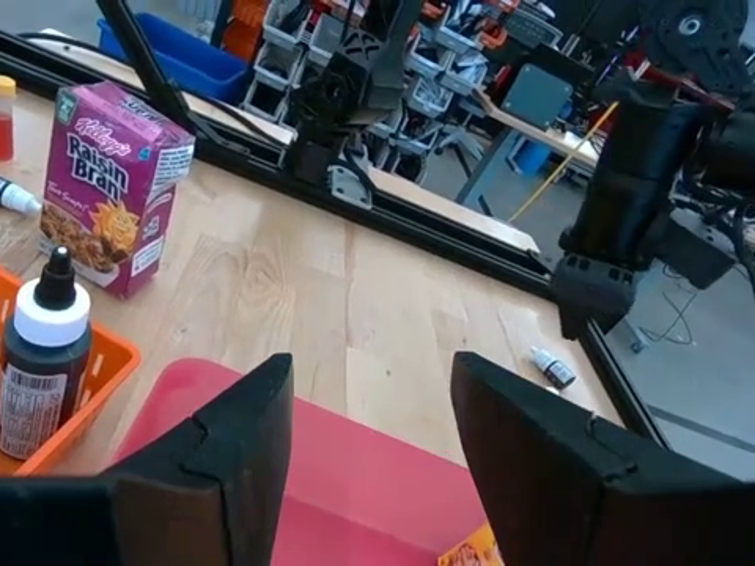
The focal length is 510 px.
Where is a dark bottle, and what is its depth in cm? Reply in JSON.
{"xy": [47, 329], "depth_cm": 19.9}
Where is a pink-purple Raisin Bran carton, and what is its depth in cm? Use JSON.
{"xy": [121, 150], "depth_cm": 28.8}
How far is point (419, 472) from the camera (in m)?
0.27
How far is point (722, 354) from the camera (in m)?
3.22
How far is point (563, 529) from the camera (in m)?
0.07
